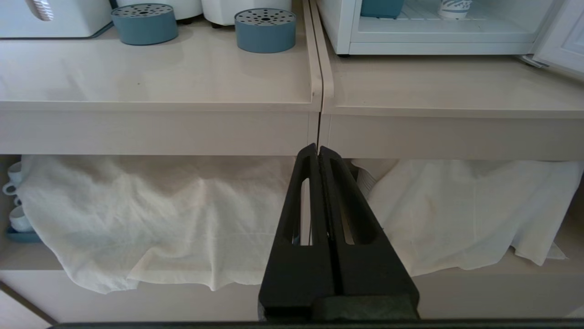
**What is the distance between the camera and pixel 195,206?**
I'd say 0.705 metres.

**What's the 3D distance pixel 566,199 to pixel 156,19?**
Roughly 0.957 metres in a straight line.

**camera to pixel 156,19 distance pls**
About 0.573 metres.

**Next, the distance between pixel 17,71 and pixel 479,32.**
Approximately 0.787 metres.

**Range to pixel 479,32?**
About 0.518 metres.

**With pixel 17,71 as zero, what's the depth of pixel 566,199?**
Approximately 0.176 metres.

